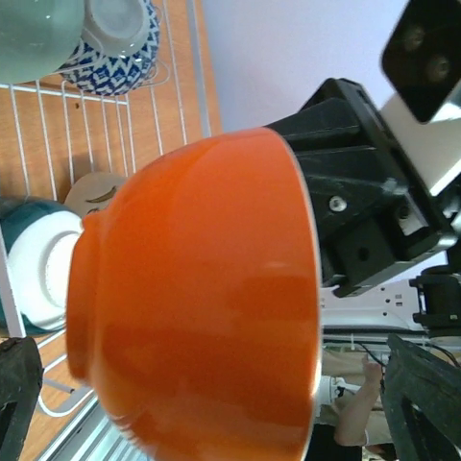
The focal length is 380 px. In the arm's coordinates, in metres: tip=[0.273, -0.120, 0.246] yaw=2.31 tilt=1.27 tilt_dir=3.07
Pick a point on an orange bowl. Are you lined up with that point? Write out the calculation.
Orange bowl: at (189, 307)
Going straight down, the gripper lands: left of the image
Offset right in the image ≈ -0.020 m, ignoring height (the point only appears right of the landing spot because of the viewpoint)
Offset up in the image ≈ 0.012 m
Image right, in the arm's axes = (cos(yaw), sin(yaw)) = (cos(2.31), sin(2.31)) = (-0.674, 0.739)
Image up, in the arm's axes = (-sin(yaw), cos(yaw)) = (-0.739, -0.674)
Move = offset right × image right + offset up × image up = -0.020 × (-0.674, 0.739) + 0.012 × (-0.739, -0.674) = (0.005, -0.023) m
Target = tip + move = (0.273, -0.120) + (0.005, -0.023) = (0.278, -0.143) m
Length of the move = √(0.005² + (-0.023)²) = 0.024 m
Lined up (within 0.02 m)? 0.024 ≥ 0.02, so no
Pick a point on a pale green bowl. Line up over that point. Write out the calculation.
Pale green bowl: at (7, 38)
Going straight down, the gripper lands: left of the image
Offset right in the image ≈ 0.033 m
Offset up in the image ≈ 0.181 m
Image right, in the arm's axes = (cos(yaw), sin(yaw)) = (cos(2.31), sin(2.31)) = (-0.674, 0.739)
Image up, in the arm's axes = (-sin(yaw), cos(yaw)) = (-0.739, -0.674)
Move = offset right × image right + offset up × image up = 0.033 × (-0.674, 0.739) + 0.181 × (-0.739, -0.674) = (-0.156, -0.098) m
Target = tip + move = (0.273, -0.120) + (-0.156, -0.098) = (0.117, -0.218) m
Length of the move = √((-0.156)² + (-0.098)²) = 0.184 m
Lined up before the move (within 0.02 m)? 0.184 ≥ 0.02, so no
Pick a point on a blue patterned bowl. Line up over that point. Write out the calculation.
Blue patterned bowl: at (117, 38)
Going straight down, the gripper lands: left of the image
Offset right in the image ≈ 0.119 m
Offset up in the image ≈ 0.248 m
Image right, in the arm's axes = (cos(yaw), sin(yaw)) = (cos(2.31), sin(2.31)) = (-0.674, 0.739)
Image up, in the arm's axes = (-sin(yaw), cos(yaw)) = (-0.739, -0.674)
Move = offset right × image right + offset up × image up = 0.119 × (-0.674, 0.739) + 0.248 × (-0.739, -0.674) = (-0.263, -0.079) m
Target = tip + move = (0.273, -0.120) + (-0.263, -0.079) = (0.010, -0.199) m
Length of the move = √((-0.263)² + (-0.079)²) = 0.275 m
Lined up before the move (within 0.02 m)? 0.275 ≥ 0.02, so no
